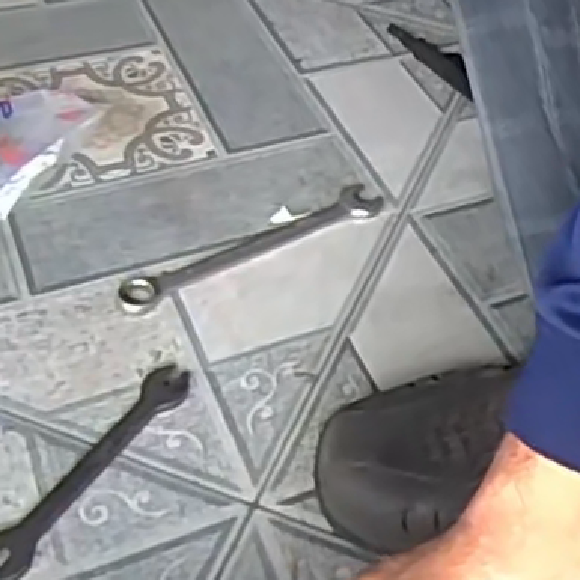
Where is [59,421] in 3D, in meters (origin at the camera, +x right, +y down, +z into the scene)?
(-0.126, 0.070, 0.584)

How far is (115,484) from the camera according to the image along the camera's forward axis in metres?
0.556

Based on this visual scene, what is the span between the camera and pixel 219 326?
2.072ft

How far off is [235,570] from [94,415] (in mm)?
124

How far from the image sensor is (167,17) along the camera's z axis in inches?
34.09

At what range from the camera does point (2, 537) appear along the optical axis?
1.750 feet

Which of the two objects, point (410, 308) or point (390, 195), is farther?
point (390, 195)

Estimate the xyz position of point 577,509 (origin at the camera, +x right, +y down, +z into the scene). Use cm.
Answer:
(9.2, 6.9, 32.6)

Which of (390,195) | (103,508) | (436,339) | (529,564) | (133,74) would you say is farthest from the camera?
(133,74)

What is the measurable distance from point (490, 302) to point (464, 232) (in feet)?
0.214

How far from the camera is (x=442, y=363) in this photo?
612 millimetres

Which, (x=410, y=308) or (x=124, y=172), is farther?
(x=124, y=172)

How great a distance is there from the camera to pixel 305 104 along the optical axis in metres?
0.789

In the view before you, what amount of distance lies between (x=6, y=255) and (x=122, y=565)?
234mm

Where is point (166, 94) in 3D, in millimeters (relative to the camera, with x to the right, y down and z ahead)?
(-98, -155, 796)

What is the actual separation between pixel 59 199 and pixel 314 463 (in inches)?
10.67

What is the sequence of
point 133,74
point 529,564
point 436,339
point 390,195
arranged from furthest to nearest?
point 133,74 > point 390,195 > point 436,339 > point 529,564

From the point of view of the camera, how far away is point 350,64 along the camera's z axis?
83.0cm

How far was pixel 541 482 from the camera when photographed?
325mm

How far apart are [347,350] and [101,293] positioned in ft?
0.516

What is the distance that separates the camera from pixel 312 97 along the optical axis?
0.798 meters

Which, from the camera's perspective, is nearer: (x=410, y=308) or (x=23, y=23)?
(x=410, y=308)

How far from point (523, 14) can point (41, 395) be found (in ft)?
1.122
